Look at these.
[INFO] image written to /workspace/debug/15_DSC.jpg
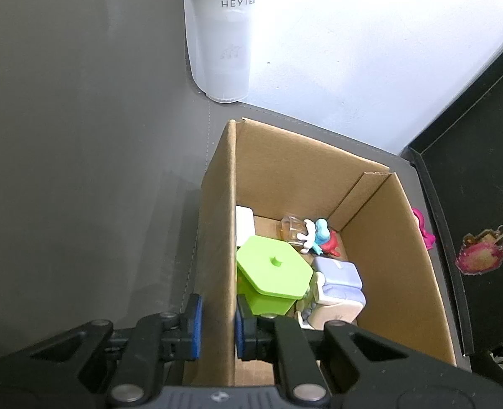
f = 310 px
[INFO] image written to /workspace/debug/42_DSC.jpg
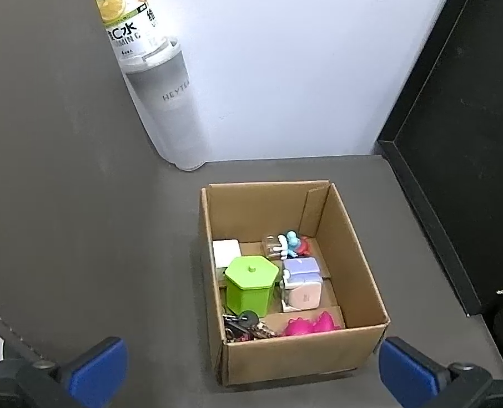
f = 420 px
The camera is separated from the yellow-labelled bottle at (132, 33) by 18.9 inches.
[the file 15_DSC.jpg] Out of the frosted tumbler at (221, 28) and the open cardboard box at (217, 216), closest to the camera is the open cardboard box.
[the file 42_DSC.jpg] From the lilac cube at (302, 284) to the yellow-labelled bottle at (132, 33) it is 14.7 inches.
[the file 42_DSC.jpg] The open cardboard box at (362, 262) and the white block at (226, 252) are 6.5 inches apart.
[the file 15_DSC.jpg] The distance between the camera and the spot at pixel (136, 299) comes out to 8.1 inches.
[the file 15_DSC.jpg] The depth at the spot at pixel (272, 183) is 10.3 inches.
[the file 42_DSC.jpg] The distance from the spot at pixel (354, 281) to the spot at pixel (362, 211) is 7.5 inches.
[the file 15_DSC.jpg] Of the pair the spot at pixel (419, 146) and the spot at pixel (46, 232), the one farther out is the spot at pixel (419, 146).
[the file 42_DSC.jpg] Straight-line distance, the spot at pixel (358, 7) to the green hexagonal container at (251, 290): 16.8 inches.
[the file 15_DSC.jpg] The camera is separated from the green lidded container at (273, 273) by 7.6 inches.
